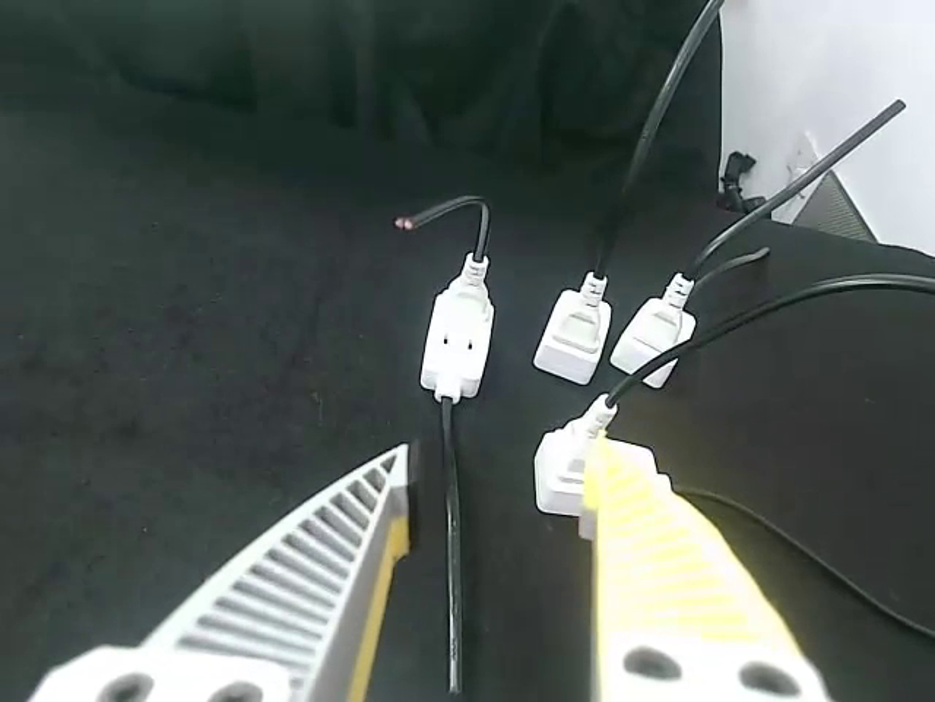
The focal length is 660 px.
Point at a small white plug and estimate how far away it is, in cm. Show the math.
Position in the image: (573, 342)
Endpoints: (559, 377), (597, 278)
Apparent size = √((597 - 559)² + (377 - 278)²) = 106 px
Actual size ≈ 5.1 cm
Distance = focal length · actual size / apparent size = 660 · 5.1 / 106 = 31.8 cm
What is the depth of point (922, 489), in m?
0.313
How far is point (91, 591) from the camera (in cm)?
22.0
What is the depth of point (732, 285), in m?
0.392
